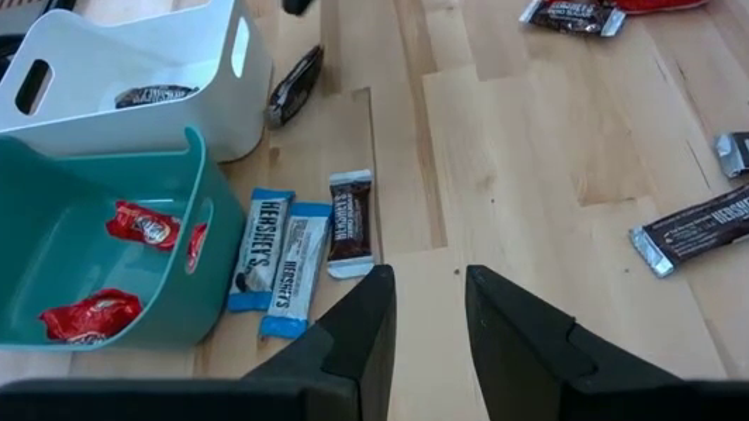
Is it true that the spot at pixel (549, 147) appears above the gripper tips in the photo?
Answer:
yes
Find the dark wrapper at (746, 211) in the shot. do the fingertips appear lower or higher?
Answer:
lower
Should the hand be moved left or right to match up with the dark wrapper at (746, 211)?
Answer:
right
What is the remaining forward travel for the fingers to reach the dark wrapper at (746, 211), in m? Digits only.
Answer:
0.145
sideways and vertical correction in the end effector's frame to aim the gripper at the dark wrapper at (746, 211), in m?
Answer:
0.193 to the right / 0.037 down
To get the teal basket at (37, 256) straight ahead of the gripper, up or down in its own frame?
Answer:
down
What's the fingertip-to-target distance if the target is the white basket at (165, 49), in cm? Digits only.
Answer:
42.2
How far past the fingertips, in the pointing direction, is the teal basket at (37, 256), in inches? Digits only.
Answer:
8.8
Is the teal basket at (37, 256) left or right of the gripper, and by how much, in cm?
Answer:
29.0 to the left
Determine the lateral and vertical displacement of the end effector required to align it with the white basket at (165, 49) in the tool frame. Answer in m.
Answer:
0.223 to the left / 0.046 up
